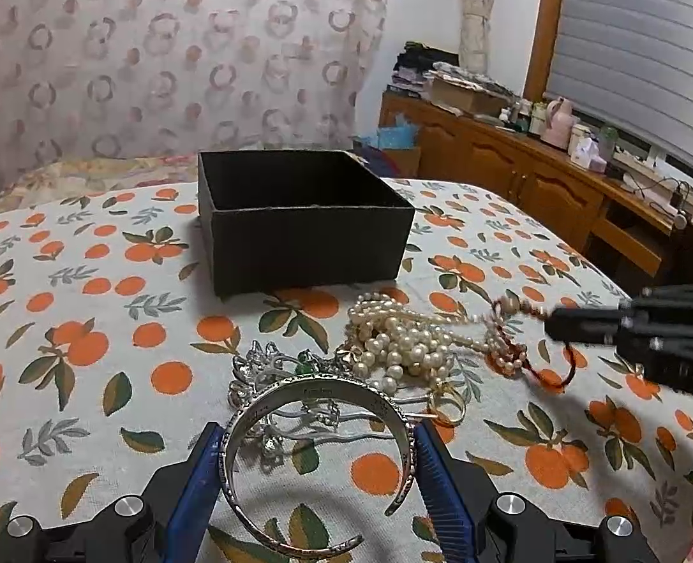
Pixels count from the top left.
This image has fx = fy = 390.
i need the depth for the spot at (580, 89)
156.0 cm
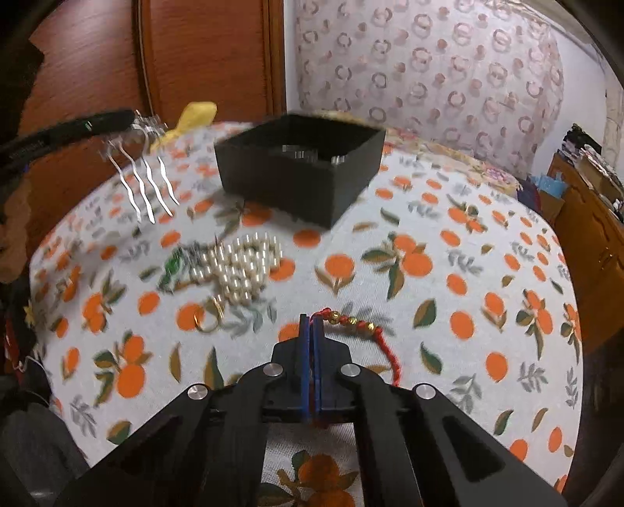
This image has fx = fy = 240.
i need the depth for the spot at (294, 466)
8.7 cm
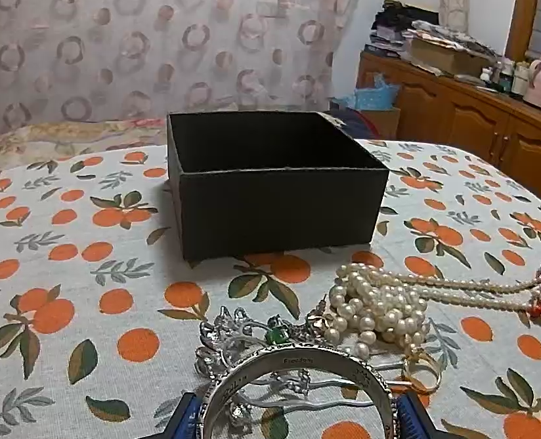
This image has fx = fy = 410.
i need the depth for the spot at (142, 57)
191.3 cm
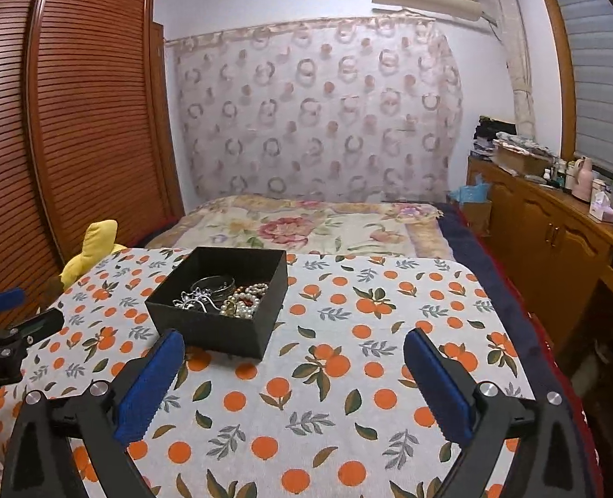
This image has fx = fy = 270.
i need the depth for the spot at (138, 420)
5.9 cm
